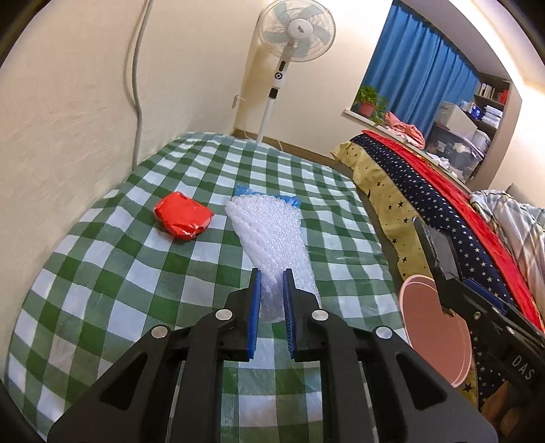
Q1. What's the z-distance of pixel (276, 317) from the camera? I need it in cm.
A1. 11.9

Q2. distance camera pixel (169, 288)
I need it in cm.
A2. 18.3

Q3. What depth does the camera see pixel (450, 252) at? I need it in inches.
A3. 5.4

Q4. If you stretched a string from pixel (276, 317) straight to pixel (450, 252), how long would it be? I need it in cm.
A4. 16.2

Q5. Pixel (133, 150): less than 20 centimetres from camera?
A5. no

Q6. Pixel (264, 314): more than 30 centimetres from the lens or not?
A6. no

